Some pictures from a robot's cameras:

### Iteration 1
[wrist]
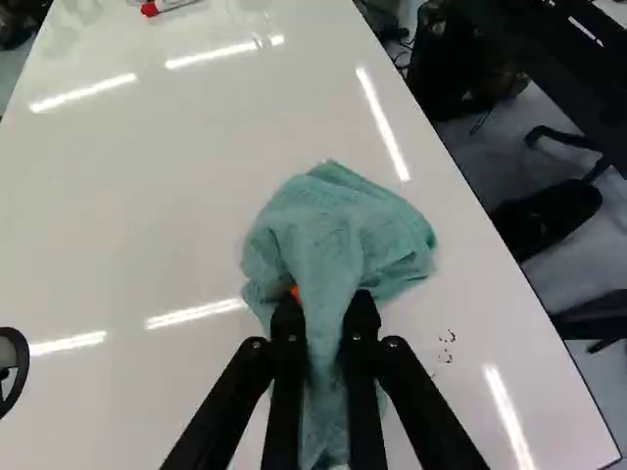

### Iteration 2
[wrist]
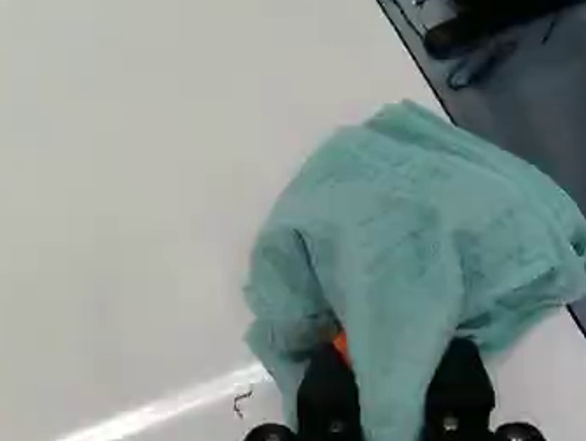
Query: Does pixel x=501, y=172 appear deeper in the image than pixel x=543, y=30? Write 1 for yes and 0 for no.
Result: 0
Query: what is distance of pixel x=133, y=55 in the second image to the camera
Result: 0.341m
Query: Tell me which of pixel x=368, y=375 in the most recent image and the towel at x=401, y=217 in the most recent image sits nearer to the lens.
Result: pixel x=368, y=375 in the most recent image
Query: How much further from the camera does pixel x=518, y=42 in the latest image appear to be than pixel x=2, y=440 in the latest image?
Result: 0.983m
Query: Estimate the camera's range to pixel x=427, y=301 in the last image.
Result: 0.123m
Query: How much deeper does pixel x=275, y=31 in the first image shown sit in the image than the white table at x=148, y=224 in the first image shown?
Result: 0.116m
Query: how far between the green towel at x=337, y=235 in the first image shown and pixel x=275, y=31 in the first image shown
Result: 0.404m
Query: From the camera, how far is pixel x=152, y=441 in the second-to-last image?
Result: 0.176m
